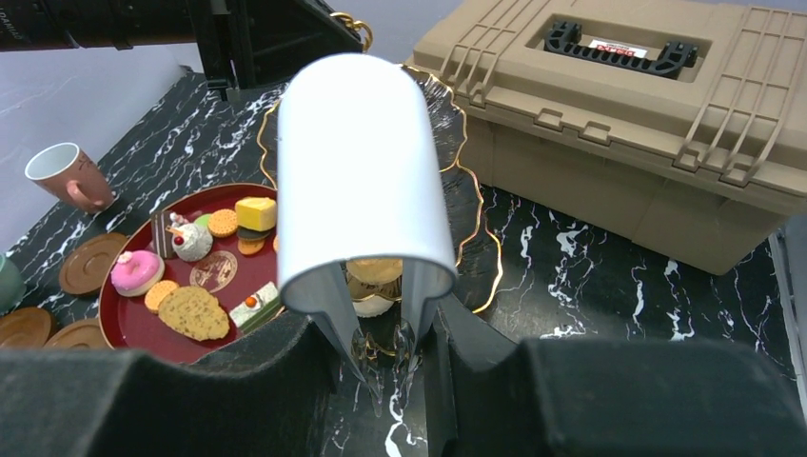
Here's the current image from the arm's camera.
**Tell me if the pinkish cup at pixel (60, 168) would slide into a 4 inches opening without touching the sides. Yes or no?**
yes

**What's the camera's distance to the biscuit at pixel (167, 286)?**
22.6 inches

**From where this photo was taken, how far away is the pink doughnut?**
22.8 inches

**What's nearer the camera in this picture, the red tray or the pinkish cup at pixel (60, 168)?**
the red tray

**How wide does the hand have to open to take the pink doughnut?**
2.8 inches

